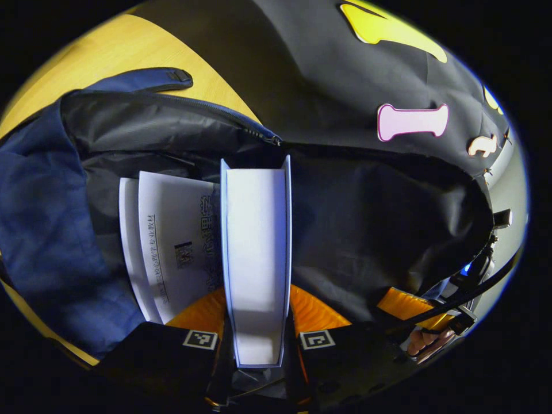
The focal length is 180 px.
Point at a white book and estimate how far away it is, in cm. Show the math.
Location: (256, 188)
Edge pixels: (223, 263), (290, 262)
Size in the image = √((290 - 223)² + (263 - 262)²) = 67 px
Real size ≈ 3.9 cm
Distance from the camera = focal length · real size / size in the image = 180 · 3.9 / 67 = 10.5 cm
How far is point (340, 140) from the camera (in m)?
0.532
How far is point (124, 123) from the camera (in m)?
0.089
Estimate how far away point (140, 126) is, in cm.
10.1
